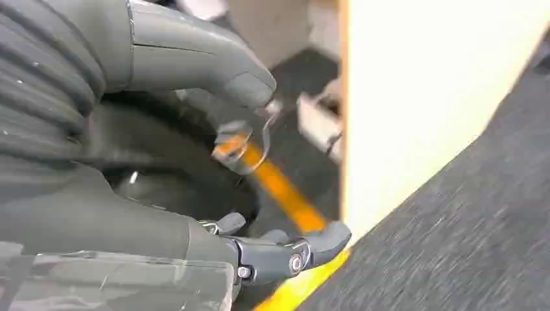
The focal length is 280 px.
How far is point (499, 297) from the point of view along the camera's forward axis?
58.6 centimetres

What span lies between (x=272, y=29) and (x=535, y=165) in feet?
3.184

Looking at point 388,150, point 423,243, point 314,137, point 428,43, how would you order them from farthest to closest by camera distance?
point 314,137 > point 423,243 > point 388,150 > point 428,43

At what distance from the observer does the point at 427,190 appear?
75.9cm

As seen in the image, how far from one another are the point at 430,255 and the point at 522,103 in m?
0.631

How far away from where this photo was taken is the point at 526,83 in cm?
94.4

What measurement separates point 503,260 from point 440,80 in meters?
0.472

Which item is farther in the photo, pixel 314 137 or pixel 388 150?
pixel 314 137

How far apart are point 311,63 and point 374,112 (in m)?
0.914

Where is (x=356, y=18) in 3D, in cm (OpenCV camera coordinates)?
(7.9, -13.6, 27.2)

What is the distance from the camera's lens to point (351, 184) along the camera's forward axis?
0.496 m

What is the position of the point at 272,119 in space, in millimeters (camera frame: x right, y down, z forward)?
(-13, -141, 1040)

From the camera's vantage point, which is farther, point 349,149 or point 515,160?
point 515,160

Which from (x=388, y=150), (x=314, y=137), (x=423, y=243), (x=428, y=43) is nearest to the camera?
(x=428, y=43)

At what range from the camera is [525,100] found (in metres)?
0.896

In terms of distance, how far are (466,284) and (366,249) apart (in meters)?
0.215

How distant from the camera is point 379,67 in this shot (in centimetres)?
33.8

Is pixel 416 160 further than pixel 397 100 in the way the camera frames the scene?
Yes

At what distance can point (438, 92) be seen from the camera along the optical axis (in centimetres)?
47.4

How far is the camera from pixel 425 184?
2.522 ft

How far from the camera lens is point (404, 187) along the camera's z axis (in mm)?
684

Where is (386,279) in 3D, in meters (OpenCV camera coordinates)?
(0.252, 0.279, 0.635)

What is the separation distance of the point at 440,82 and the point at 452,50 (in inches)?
2.13
